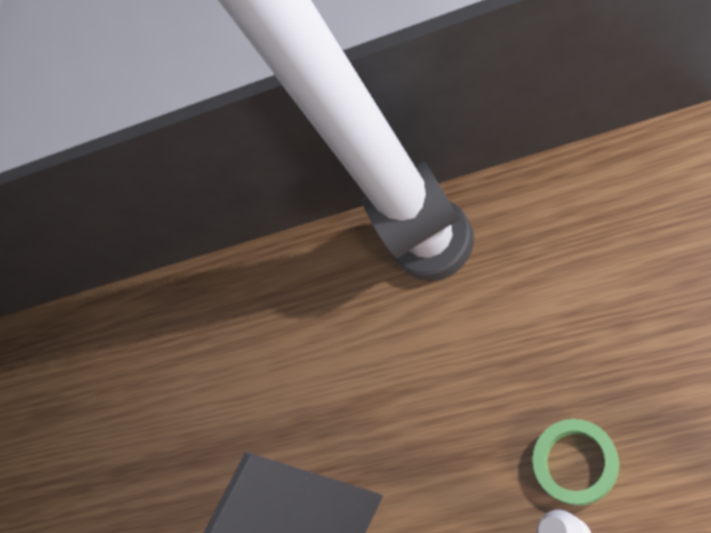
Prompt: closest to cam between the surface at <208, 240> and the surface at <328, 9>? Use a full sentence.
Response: Comparing the surface at <208, 240> and the surface at <328, 9>, the smaller distance from the camera belongs to the surface at <208, 240>.

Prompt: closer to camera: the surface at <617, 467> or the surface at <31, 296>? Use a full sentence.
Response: Between the surface at <617, 467> and the surface at <31, 296>, the lens is nearest to the surface at <617, 467>.

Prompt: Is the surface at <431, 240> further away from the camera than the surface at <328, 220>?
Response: no

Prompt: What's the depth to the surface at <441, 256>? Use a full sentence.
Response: The photo places the surface at <441, 256> at a depth of 1.1 m.

